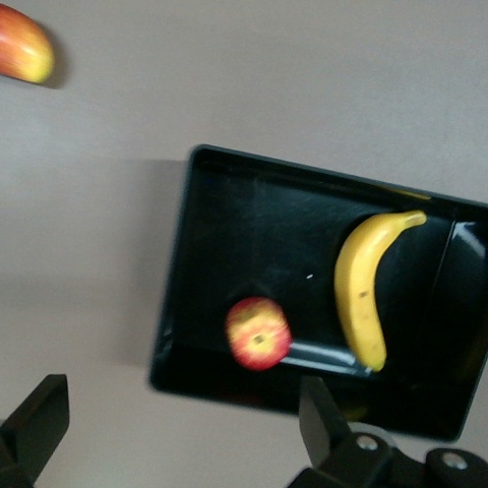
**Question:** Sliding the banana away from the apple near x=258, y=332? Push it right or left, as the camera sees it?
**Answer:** right

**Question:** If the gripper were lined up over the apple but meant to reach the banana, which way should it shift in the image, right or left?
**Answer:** right

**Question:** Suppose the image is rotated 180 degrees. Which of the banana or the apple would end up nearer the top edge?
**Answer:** the apple

